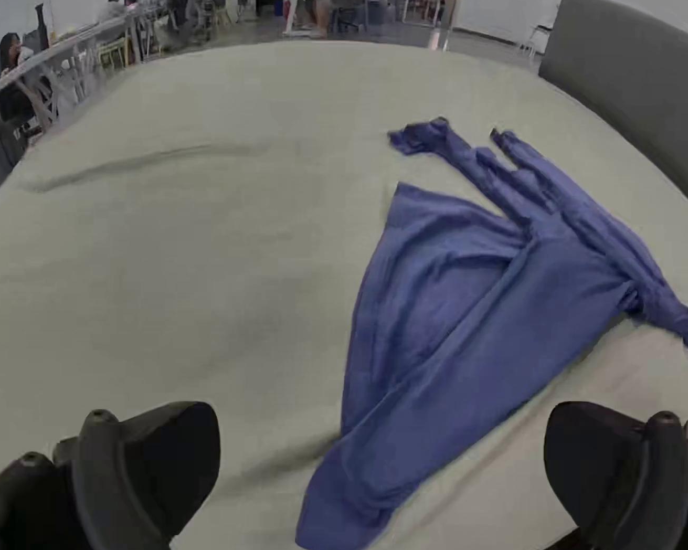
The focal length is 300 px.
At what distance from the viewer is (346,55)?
808 millimetres

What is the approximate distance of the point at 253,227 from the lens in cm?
32.8

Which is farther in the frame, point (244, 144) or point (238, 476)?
point (244, 144)

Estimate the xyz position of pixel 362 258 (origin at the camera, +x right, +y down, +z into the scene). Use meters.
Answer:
(0.019, -0.017, 0.307)

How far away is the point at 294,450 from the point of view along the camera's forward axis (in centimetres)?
20.2

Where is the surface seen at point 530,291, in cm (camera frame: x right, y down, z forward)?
(20.1, 2.0, 28.2)

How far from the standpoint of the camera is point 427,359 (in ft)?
0.803

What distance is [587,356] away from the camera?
23.9 cm

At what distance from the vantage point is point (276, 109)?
51.2 centimetres

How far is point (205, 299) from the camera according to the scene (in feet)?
0.893

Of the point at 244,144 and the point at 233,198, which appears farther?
the point at 244,144

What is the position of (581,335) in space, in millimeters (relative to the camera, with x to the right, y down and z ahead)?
(249, 69, 246)

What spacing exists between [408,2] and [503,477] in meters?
7.742

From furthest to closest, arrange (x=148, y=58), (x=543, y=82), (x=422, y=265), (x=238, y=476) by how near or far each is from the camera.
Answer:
1. (x=148, y=58)
2. (x=543, y=82)
3. (x=422, y=265)
4. (x=238, y=476)

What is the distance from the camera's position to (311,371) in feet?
0.778

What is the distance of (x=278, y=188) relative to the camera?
1.208ft

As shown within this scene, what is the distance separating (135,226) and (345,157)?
30.7cm

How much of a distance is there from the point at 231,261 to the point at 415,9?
764.1cm

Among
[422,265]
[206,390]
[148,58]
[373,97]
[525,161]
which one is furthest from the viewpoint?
[148,58]

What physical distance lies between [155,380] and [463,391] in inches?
10.44

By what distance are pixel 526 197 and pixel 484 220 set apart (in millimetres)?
113

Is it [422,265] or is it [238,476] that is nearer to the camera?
[238,476]

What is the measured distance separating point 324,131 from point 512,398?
462mm
